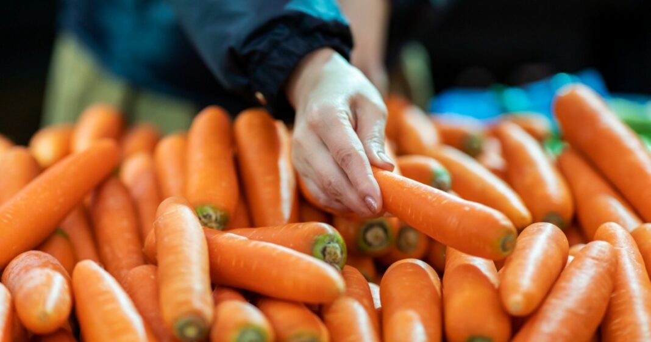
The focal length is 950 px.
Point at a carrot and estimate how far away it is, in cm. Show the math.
Pixel: (447, 217)
Edge pixels: (375, 178), (512, 247)
Size in pixels = √((512 - 375)² + (247 - 178)²) = 153 px
Real size ≈ 14.0 cm
Distance from the camera = focal length · real size / size in pixels = 950 · 14.0 / 153 = 86.9 cm
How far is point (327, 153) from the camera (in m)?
0.95
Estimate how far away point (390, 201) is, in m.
0.92
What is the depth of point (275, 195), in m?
1.01
